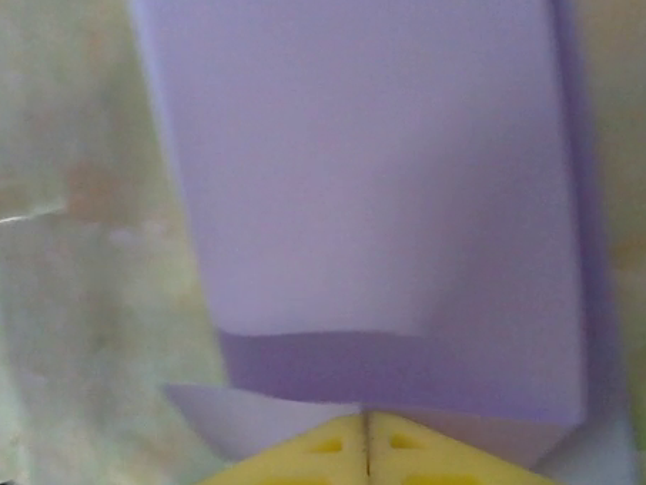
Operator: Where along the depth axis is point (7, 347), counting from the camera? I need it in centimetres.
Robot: Around 32.4 cm
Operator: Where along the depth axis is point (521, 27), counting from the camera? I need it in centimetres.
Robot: Around 7.2 cm
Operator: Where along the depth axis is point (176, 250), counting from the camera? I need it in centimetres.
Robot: Around 15.6 cm
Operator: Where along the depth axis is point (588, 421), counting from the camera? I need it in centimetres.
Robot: Around 7.9 cm
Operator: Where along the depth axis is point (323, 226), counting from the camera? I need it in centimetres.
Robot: Around 11.0 cm
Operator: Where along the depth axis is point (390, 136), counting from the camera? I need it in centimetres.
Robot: Around 9.3 cm
